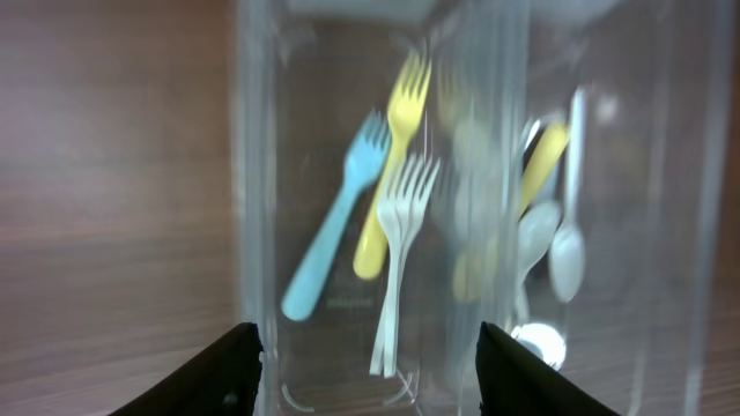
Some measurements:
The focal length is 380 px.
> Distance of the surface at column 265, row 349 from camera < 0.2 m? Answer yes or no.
No
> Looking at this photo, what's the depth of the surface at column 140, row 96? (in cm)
Roughly 24.2 cm
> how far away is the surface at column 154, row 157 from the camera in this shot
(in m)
Roughly 0.247 m
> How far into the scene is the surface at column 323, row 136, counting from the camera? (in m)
Roughly 0.267 m
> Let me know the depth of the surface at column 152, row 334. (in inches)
Roughly 10.0 in
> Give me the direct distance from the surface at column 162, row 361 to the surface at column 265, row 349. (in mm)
Roughly 69 mm
